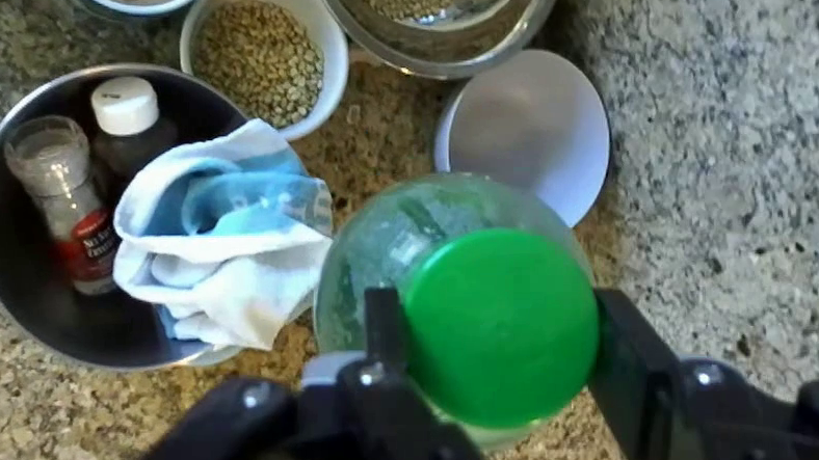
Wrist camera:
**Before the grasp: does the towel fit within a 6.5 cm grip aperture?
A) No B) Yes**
A)

